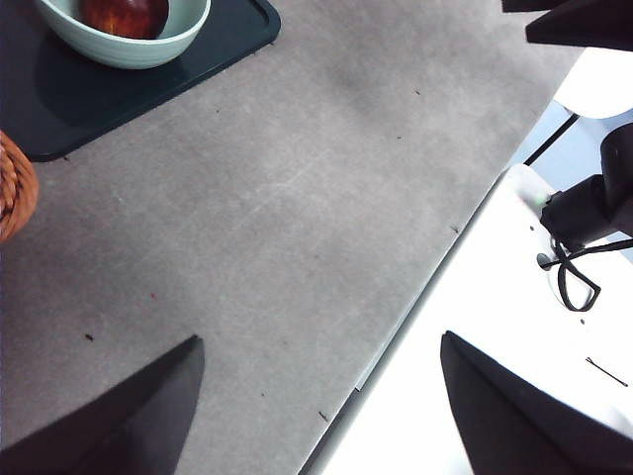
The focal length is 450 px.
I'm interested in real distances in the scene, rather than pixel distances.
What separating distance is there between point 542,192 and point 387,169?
0.686ft

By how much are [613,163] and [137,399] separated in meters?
0.463

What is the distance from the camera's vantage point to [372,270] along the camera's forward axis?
37.6 centimetres

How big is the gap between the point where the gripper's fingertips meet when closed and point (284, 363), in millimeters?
202

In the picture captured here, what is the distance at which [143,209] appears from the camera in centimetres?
31.3

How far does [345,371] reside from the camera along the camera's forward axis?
0.332 meters

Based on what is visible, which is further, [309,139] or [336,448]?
[309,139]

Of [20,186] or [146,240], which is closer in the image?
[20,186]

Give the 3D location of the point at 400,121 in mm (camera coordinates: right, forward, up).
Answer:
(78, 459, 119)

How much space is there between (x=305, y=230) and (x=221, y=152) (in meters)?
0.090

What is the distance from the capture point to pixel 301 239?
1.173 ft

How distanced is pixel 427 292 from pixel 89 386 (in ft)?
0.871

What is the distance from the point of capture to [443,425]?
351mm

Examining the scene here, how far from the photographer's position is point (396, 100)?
467mm

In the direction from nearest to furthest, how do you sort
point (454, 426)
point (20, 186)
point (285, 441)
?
point (20, 186), point (285, 441), point (454, 426)

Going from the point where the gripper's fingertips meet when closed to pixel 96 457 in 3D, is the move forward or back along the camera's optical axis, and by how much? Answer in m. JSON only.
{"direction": "back", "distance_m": 0.049}

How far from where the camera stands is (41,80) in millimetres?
312

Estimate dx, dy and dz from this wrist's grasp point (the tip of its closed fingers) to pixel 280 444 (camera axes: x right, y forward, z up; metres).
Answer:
(-0.029, 0.171, -0.105)

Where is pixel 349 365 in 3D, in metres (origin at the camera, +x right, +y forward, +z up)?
(0.019, 0.335, -0.095)

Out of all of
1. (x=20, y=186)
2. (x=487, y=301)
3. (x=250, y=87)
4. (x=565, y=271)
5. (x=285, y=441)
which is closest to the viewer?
(x=20, y=186)

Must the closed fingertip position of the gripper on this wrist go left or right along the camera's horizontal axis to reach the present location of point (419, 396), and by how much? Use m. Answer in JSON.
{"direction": "right", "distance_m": 0.074}

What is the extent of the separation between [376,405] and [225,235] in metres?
0.169

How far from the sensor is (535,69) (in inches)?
24.07

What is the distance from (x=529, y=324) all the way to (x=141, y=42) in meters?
0.402

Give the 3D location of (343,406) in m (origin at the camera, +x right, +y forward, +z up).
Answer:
(0.014, 0.325, -0.121)

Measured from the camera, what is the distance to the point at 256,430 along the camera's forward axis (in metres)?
0.291

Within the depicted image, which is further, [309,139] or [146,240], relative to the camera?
[309,139]
